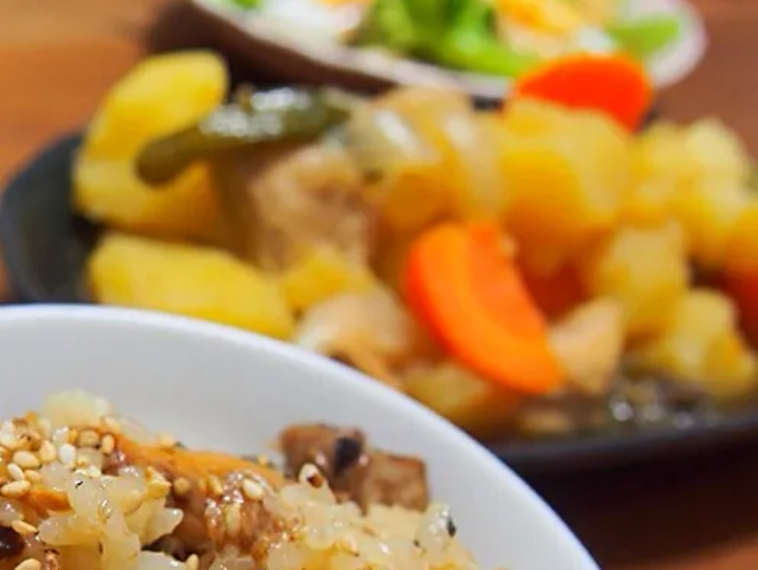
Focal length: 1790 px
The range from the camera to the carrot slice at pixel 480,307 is 12 in.
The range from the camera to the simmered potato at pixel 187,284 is 12 in.
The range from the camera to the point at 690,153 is 13 in.
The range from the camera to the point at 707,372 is 12 in.
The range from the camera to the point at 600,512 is 12 in.
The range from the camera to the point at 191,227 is 13 in.
